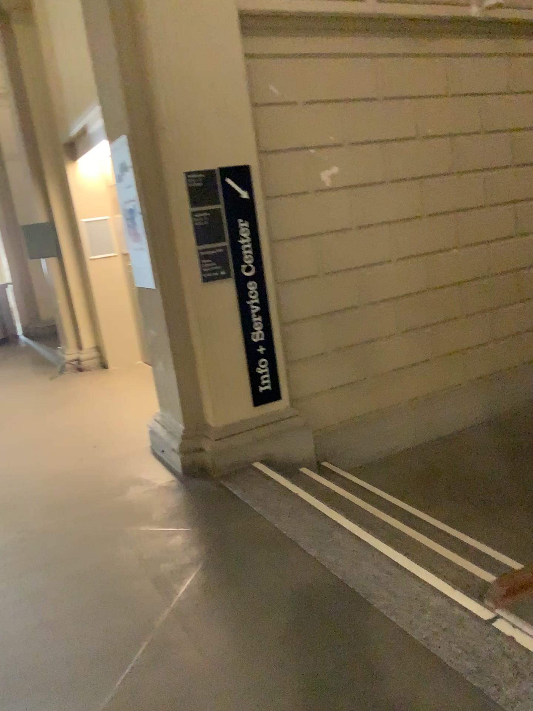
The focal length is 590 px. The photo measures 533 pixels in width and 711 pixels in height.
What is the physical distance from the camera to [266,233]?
3.87 metres

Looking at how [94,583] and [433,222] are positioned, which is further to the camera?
[433,222]

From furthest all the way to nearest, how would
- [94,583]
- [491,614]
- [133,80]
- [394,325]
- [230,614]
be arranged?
[394,325] → [133,80] → [94,583] → [230,614] → [491,614]

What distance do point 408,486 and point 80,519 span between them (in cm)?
208

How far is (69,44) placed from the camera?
3.78 metres

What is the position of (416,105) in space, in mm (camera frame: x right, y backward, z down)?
(1111, -4336, -1779)

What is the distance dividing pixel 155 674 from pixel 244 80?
321 centimetres

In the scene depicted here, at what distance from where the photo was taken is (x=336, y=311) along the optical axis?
166 inches

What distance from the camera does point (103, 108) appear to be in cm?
373

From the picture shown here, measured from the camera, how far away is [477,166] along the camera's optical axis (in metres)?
4.74

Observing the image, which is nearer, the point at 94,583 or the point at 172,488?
the point at 94,583

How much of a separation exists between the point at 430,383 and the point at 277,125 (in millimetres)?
2339

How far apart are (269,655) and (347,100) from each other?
3.44 metres

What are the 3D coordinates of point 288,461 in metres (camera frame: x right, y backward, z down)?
(0.15, -3.82, 0.73)

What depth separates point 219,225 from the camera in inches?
141

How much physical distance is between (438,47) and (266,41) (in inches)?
58.0

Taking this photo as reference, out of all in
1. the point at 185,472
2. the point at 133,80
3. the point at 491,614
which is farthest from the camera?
the point at 185,472

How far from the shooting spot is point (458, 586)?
230cm

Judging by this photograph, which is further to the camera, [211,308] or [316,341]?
[316,341]

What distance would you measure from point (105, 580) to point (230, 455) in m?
1.20

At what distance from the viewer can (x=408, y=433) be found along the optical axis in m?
4.66

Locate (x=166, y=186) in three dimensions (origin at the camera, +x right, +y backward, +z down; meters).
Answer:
(-0.57, -3.41, -0.93)

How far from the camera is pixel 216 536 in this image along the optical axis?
9.53ft
